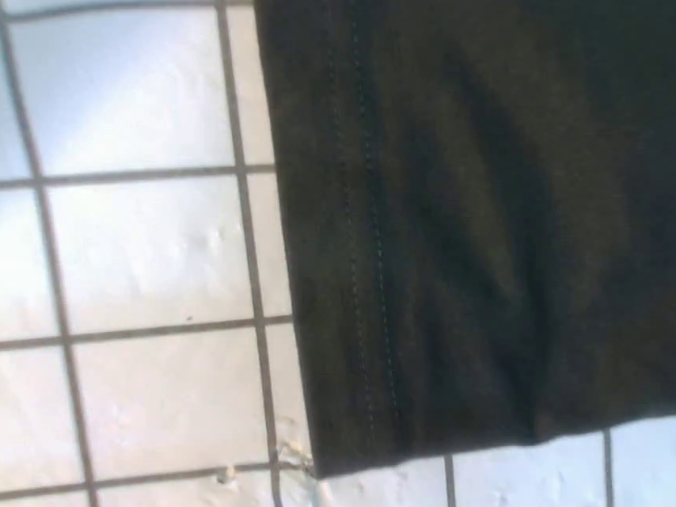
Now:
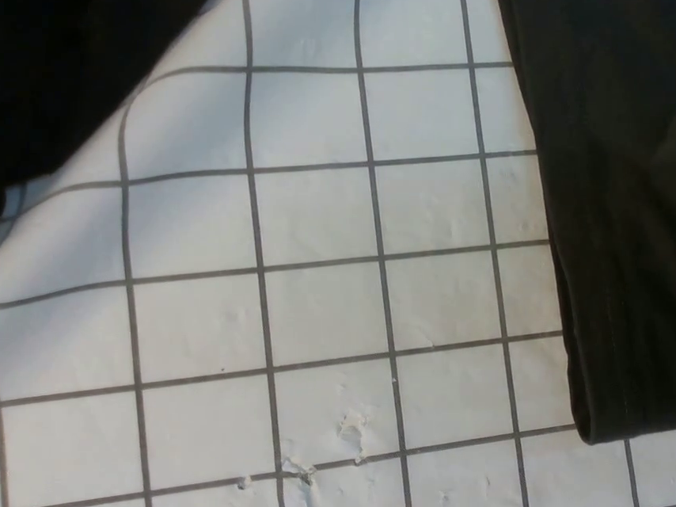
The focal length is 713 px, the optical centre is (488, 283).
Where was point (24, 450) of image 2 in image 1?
out of view
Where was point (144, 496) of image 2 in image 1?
[86, 488]
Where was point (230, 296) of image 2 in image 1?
[197, 210]
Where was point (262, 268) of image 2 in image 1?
[245, 169]
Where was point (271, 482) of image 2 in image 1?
[264, 475]
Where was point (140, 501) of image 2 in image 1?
[80, 495]
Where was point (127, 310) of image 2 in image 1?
[40, 226]
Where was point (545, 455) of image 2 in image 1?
[642, 448]
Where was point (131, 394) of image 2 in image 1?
[56, 350]
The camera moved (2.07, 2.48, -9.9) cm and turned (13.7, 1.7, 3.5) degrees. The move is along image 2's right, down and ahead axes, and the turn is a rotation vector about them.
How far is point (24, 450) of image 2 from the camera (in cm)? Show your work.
Same point in image 1: out of view, so can't triangulate
Depth: about 26.0 cm
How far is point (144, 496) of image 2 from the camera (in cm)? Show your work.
Same point in image 1: (86, 488)
Lens distortion: small
Corrected for the turn = (86, 488) rotated by (-13.7, -1.7, -3.5) degrees = (31, 726)
Shift in y = 726 - 496 = 230 px
Pixels from centre = 726 - 283 = 443 px
Depth = (focal length * move down - pixels from centre * move ahead) / shift = (713 * 2.48 - 443 * (-9.9)) / 230 = (1768.24 - (-4385.7)) / 230 = 6153.94 / 230 = 26.8 cm
